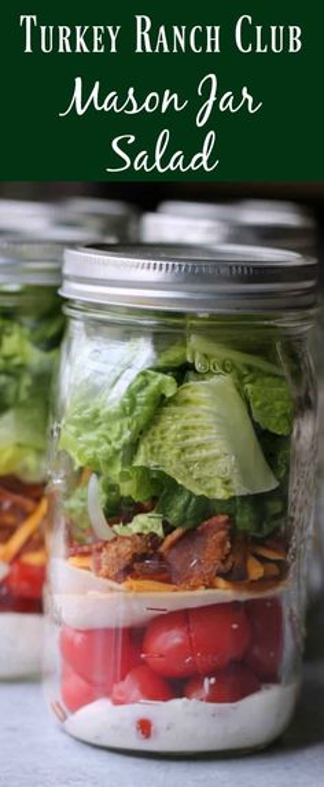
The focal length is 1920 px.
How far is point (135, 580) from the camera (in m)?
0.683
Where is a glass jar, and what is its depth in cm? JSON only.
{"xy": [181, 497], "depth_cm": 66.7}
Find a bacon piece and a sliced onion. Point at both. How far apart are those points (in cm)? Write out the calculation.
Bacon piece: at (199, 554), depth ≈ 67.6 cm
Sliced onion: at (98, 511), depth ≈ 68.3 cm
Offset in the image plane ≈ 3.9 cm
Depth offset = 68.3 − 67.6 = 0.7 cm
Straight-line distance = √(offset in the image plane² + depth offset²) = √(3.9² + 0.7²) = 4.0 cm
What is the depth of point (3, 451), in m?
0.744
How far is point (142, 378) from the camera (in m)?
0.668
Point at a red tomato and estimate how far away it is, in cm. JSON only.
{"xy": [197, 640], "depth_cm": 68.2}
